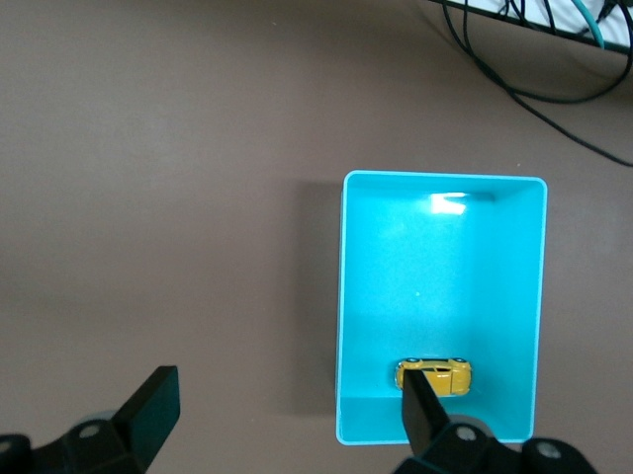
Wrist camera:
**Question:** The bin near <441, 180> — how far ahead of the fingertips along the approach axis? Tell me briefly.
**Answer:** Still 0.303 m.

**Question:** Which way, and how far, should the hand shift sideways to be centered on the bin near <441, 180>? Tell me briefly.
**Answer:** Around 0.160 m right.

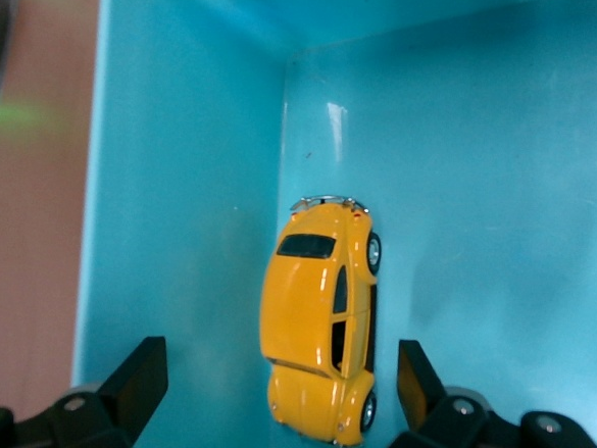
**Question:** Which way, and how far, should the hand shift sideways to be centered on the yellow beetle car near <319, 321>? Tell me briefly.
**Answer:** Around 0.014 m right.

